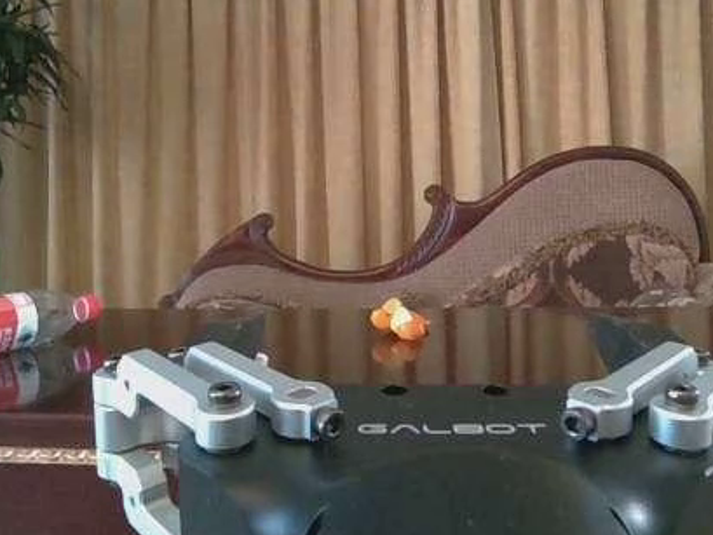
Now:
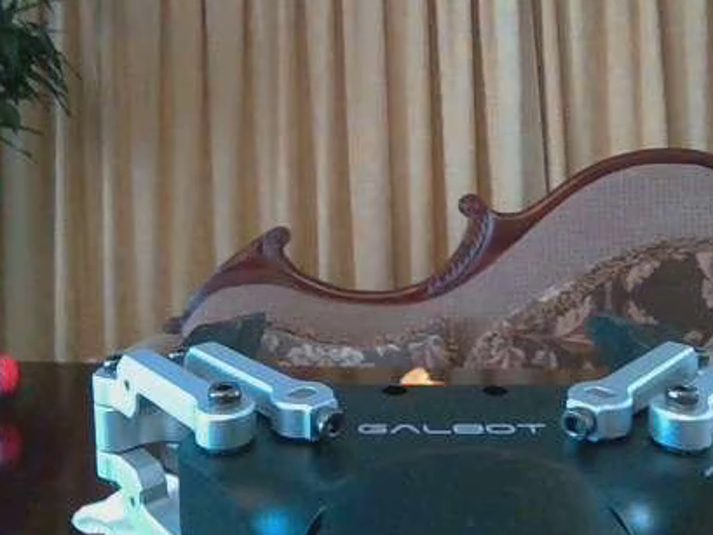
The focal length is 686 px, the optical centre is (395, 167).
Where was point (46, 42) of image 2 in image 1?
[46, 43]
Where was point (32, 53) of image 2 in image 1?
[34, 52]
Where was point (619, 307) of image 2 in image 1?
[561, 281]
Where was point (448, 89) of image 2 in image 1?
[416, 90]
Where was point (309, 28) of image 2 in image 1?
[289, 32]
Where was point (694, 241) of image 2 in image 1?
[625, 225]
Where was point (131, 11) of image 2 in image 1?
[121, 13]
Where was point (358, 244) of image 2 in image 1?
[332, 231]
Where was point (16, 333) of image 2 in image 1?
hidden
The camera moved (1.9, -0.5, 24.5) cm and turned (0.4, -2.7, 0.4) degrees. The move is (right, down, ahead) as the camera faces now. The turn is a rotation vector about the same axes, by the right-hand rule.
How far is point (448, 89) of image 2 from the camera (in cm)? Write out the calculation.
Same point in image 1: (416, 90)
Lens distortion: small
Without the rotation = (416, 90) rotated by (-0.4, 2.7, -0.4) degrees = (448, 94)
Disparity in y = 94 - 89 = 5 px, too small to triangulate
Estimated depth: about 242.6 cm
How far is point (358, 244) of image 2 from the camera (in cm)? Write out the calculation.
Same point in image 1: (332, 231)
Lens distortion: small
Without the rotation = (332, 231) rotated by (-0.4, 2.7, -0.4) degrees = (365, 236)
Disparity in y = 236 - 244 = -8 px, too small to triangulate
Estimated depth: about 249.2 cm
